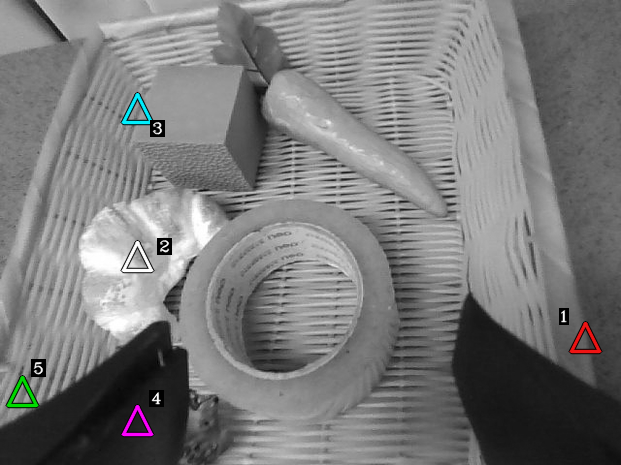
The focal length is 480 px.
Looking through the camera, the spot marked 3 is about 35.1 centimeters away.
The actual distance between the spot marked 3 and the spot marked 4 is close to 30.2 centimeters.
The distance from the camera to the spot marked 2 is 27.7 centimeters.
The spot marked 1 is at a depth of 19.7 centimeters.
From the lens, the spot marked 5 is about 26.4 centimeters away.
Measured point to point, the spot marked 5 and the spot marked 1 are 28.2 centimeters apart.
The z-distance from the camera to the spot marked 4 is 9.0 centimeters.
